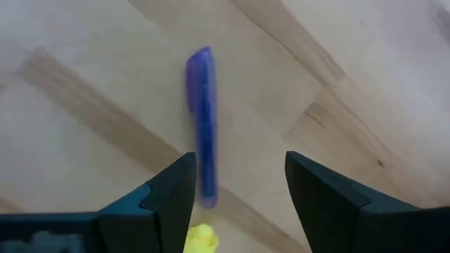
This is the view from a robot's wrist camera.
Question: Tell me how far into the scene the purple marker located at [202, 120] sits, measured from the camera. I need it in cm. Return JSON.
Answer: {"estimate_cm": 13.0}

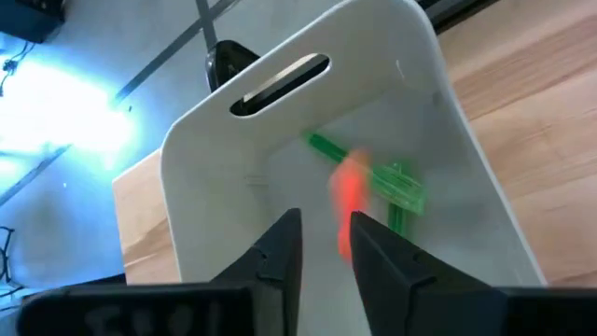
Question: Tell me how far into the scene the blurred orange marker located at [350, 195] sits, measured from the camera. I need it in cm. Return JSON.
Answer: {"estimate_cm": 18.0}

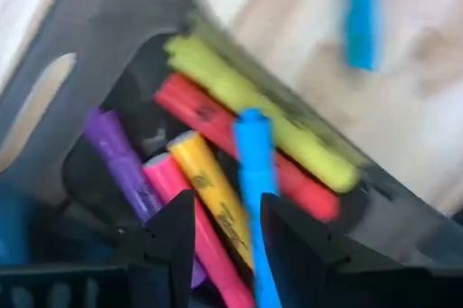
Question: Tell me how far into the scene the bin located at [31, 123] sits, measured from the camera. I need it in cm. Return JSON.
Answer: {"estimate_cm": 16.7}

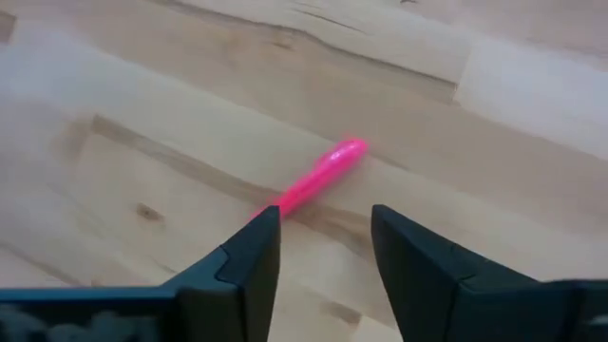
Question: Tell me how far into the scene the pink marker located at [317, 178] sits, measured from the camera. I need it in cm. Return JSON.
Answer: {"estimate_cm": 18.4}

